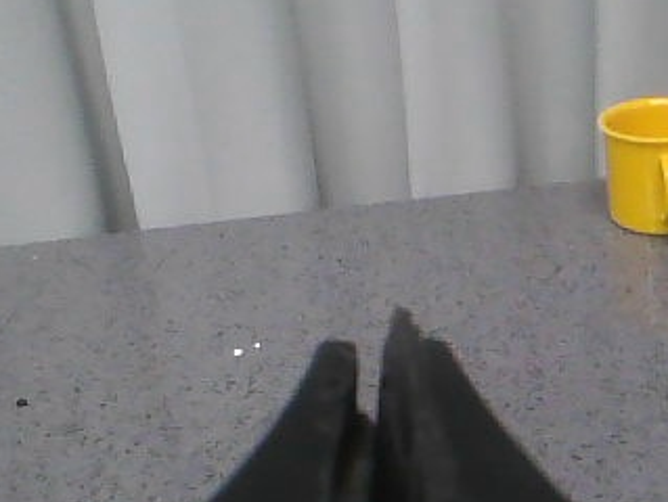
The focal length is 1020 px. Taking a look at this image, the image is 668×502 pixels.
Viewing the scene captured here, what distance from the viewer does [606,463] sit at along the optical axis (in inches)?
17.61

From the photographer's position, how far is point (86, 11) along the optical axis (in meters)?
0.70

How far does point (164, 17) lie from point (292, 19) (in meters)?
0.08

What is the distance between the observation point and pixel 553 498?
84 mm

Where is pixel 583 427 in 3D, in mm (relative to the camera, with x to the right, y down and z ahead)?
(114, 81, 472)

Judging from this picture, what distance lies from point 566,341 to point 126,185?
36.1 cm

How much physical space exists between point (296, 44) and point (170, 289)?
0.609ft

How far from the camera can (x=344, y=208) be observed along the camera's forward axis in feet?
2.42

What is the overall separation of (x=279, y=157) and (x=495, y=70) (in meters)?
0.16

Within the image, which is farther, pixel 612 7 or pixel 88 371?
pixel 612 7

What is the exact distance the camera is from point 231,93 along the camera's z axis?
699 mm

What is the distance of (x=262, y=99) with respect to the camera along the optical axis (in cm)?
70.1

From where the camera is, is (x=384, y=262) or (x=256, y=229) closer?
(x=384, y=262)

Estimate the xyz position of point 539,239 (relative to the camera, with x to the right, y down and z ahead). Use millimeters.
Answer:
(131, -7, 651)

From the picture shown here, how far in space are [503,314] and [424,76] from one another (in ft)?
0.66

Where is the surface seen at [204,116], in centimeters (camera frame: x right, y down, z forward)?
(-8.9, -9.3, 70.8)

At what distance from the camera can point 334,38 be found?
0.70 metres

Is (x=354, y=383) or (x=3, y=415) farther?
(x=3, y=415)

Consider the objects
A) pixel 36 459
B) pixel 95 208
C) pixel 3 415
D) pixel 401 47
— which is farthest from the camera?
pixel 95 208

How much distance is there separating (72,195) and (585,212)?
359mm

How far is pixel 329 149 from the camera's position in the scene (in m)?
0.74

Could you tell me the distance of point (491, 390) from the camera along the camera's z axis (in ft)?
1.67

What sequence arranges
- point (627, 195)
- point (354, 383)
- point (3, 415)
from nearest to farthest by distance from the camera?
point (354, 383), point (3, 415), point (627, 195)
